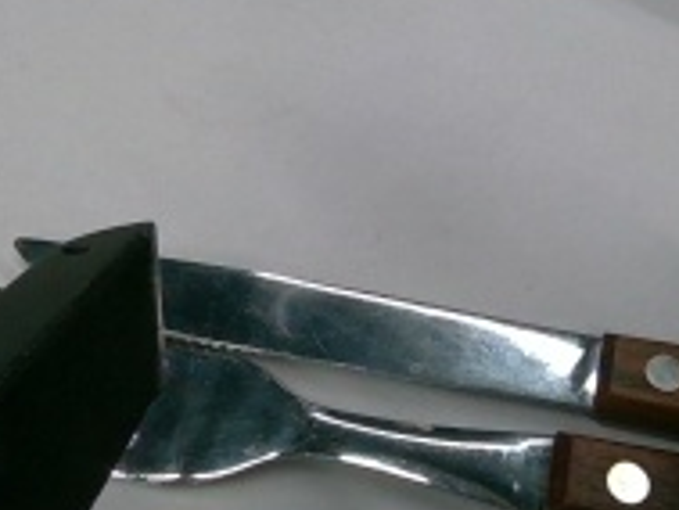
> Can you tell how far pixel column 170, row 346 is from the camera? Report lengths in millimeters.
approximately 136 mm
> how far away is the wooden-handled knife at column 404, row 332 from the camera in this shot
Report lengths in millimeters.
approximately 132 mm
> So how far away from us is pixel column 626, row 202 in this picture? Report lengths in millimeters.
approximately 144 mm
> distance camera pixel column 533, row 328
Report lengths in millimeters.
approximately 129 mm
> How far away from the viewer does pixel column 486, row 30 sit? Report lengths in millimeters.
approximately 172 mm
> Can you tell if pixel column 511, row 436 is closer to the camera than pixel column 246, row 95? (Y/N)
Y
